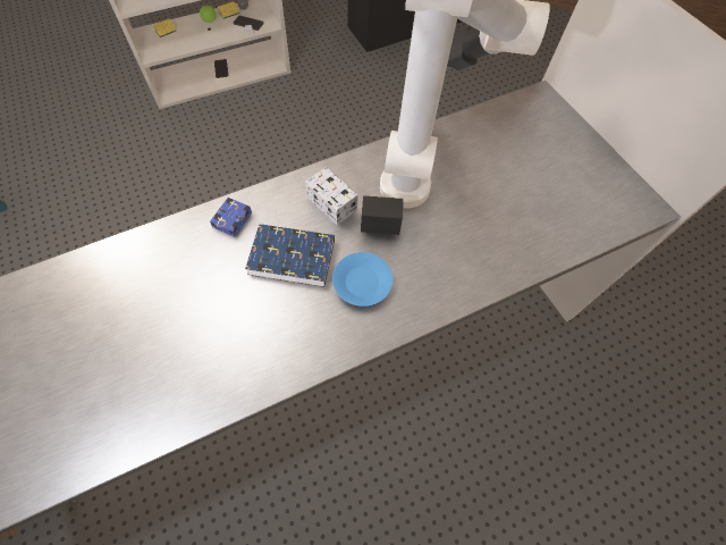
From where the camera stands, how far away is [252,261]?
109.1 centimetres

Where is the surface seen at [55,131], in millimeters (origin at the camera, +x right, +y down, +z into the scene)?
(-1585, -728, 2252)

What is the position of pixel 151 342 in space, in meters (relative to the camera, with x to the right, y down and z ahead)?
(-0.486, 0.160, 1.018)

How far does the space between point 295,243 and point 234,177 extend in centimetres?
118.4

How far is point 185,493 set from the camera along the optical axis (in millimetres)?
1510

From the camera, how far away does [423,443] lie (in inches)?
63.69

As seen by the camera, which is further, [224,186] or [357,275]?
[224,186]

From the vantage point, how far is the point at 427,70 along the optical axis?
2.964ft

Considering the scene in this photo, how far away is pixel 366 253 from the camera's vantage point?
1.123m

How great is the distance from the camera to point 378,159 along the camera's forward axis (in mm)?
1292

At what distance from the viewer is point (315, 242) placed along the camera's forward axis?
112.2cm

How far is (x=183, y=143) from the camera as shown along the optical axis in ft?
7.336

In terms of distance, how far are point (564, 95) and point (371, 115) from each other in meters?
1.135

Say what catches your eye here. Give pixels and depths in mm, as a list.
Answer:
- box (331, 195): 1144 mm
- plate (362, 278): 1108 mm

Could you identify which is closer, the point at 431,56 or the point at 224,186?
the point at 431,56

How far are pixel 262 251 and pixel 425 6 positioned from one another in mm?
626

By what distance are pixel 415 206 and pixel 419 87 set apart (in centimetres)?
34.1

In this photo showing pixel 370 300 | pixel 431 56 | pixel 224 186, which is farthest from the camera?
pixel 224 186
